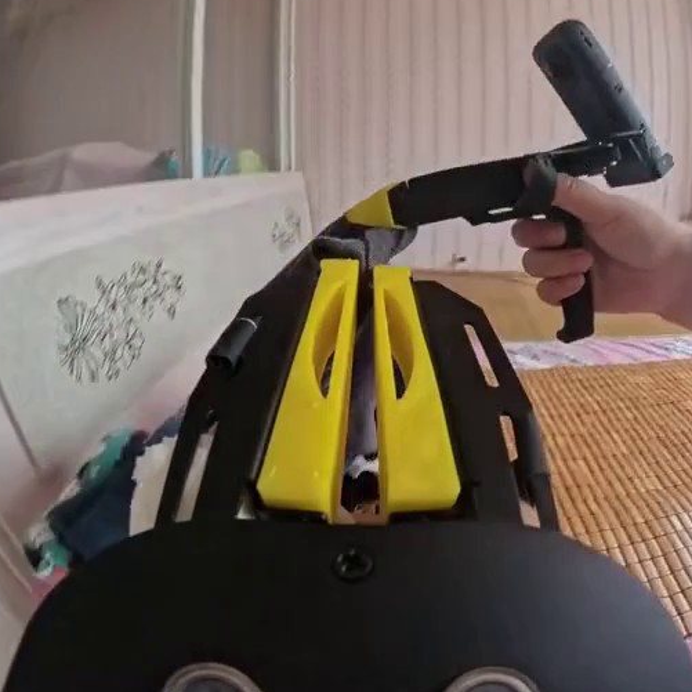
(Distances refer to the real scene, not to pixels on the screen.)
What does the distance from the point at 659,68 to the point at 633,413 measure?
2.21m

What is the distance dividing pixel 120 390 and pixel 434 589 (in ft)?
2.98

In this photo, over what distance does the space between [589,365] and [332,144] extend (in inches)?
70.04

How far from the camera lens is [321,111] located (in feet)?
6.47

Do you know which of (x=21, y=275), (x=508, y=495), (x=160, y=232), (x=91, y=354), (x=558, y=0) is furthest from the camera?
(x=558, y=0)

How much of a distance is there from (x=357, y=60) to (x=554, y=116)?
1.21m

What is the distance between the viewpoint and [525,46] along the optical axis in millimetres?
1594

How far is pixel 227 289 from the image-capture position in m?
1.28

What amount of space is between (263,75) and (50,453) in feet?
6.72

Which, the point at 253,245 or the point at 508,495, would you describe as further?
the point at 253,245

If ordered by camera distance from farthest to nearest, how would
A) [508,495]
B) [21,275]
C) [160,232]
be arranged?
[160,232]
[21,275]
[508,495]

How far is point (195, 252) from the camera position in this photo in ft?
3.56

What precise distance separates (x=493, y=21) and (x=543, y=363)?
1.92 m

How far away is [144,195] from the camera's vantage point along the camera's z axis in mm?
843

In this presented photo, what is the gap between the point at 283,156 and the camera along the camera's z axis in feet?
6.74

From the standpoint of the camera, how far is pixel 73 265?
64.6cm

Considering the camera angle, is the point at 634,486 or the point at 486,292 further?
the point at 486,292

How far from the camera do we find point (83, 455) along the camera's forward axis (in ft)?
2.24

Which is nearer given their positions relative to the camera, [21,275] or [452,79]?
[21,275]

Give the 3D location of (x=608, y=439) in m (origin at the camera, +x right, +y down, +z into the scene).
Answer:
(0.656, 0.271, 0.859)

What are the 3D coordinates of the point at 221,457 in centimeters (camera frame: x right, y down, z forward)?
(-2.3, 2.2, 7.2)

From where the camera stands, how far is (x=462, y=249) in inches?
84.20

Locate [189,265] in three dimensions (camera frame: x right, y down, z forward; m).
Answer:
(-0.453, -0.215, 1.059)
